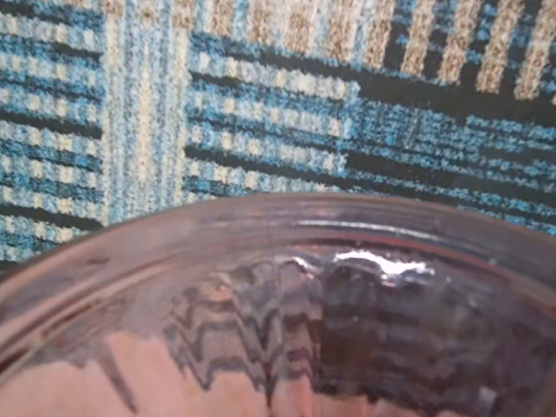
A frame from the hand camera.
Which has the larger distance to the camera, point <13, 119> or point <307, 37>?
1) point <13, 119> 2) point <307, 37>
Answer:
1
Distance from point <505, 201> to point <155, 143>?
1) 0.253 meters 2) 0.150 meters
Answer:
2
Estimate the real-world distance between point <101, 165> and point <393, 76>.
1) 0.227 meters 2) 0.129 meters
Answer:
2
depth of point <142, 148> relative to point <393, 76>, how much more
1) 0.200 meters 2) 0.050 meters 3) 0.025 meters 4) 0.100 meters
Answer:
3
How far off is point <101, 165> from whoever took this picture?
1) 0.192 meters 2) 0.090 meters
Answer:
1
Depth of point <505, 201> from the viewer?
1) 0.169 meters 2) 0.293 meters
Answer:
1
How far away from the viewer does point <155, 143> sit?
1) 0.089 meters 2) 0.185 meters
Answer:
2
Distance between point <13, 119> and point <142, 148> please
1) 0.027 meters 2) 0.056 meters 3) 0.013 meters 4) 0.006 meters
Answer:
2
